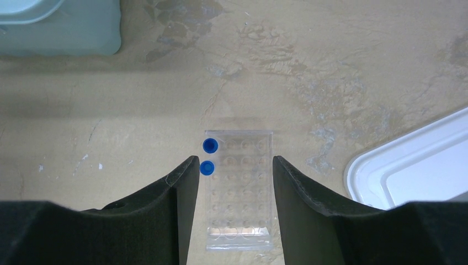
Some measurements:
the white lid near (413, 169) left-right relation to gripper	right
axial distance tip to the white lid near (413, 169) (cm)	6.8
